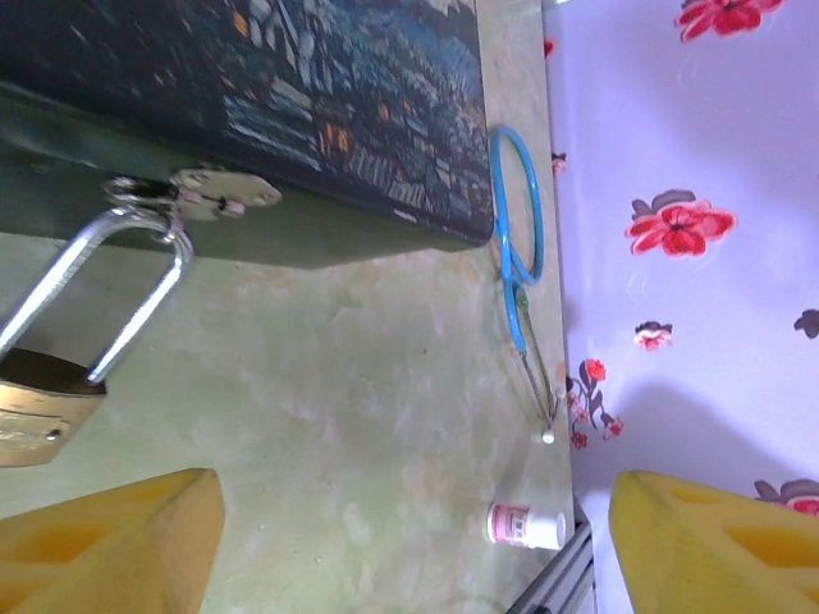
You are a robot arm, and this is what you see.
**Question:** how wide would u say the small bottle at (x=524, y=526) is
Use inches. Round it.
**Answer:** 1 inch.

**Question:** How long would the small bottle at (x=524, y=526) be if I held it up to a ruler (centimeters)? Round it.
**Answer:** 6 centimeters.

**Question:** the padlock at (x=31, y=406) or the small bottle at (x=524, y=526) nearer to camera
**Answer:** The padlock.

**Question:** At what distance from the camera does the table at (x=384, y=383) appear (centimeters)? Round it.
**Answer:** 27 centimeters.

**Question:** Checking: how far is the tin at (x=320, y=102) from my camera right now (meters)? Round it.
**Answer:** 0.11 meters.

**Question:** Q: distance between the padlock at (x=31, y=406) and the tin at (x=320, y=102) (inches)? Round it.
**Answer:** 4 inches.

